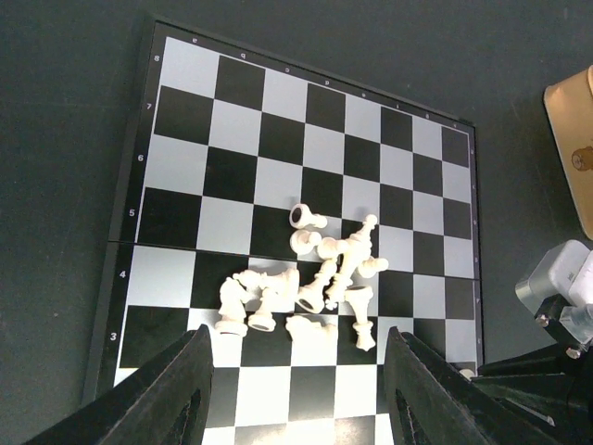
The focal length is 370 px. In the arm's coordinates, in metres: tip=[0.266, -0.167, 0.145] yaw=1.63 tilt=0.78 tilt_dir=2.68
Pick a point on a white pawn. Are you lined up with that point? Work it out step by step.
White pawn: at (303, 240)
Spot straight below the gripper: (206, 324)
Gap right in the picture ~ 0.054 m
Gap up in the picture ~ 0.050 m
Picture right, in the arm's axes = (cos(yaw), sin(yaw)) = (cos(1.63), sin(1.63)) = (-0.059, 0.998)
Picture up, in the arm's axes = (-sin(yaw), cos(yaw)) = (-0.998, -0.059)
Move = gap right * picture right + gap up * picture up = 0.054 * (-0.059, 0.998) + 0.050 * (-0.998, -0.059) = (-0.053, 0.051) m
Goal = tip + move = (0.266, -0.167) + (-0.053, 0.051) = (0.213, -0.116) m
Length of the move = sqrt((-0.053)**2 + 0.051**2) = 0.074 m
Lined up (within 0.02 m)? 0.074 >= 0.02, so no
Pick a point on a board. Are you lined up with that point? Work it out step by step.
Board: at (244, 133)
Spot straight below the gripper: (206, 324)
Gap right in the picture ~ 0.017 m
Gap up in the picture ~ 0.116 m
Picture right, in the arm's axes = (cos(yaw), sin(yaw)) = (cos(1.63), sin(1.63)) = (-0.059, 0.998)
Picture up, in the arm's axes = (-sin(yaw), cos(yaw)) = (-0.998, -0.059)
Move = gap right * picture right + gap up * picture up = 0.017 * (-0.059, 0.998) + 0.116 * (-0.998, -0.059) = (-0.117, 0.010) m
Goal = tip + move = (0.266, -0.167) + (-0.117, 0.010) = (0.149, -0.157) m
Length of the move = sqrt((-0.117)**2 + 0.010**2) = 0.117 m
Lined up (within 0.02 m)? 0.117 >= 0.02, so no
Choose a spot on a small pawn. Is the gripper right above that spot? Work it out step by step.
Small pawn: at (372, 266)
Spot straight below the gripper: (206, 324)
Gap right in the picture ~ 0.105 m
Gap up in the picture ~ 0.036 m
Picture right, in the arm's axes = (cos(yaw), sin(yaw)) = (cos(1.63), sin(1.63)) = (-0.059, 0.998)
Picture up, in the arm's axes = (-sin(yaw), cos(yaw)) = (-0.998, -0.059)
Move = gap right * picture right + gap up * picture up = 0.105 * (-0.059, 0.998) + 0.036 * (-0.998, -0.059) = (-0.042, 0.103) m
Goal = tip + move = (0.266, -0.167) + (-0.042, 0.103) = (0.224, -0.064) m
Length of the move = sqrt((-0.042)**2 + 0.103**2) = 0.111 m
Lined up (within 0.02 m)? 0.111 >= 0.02, so no
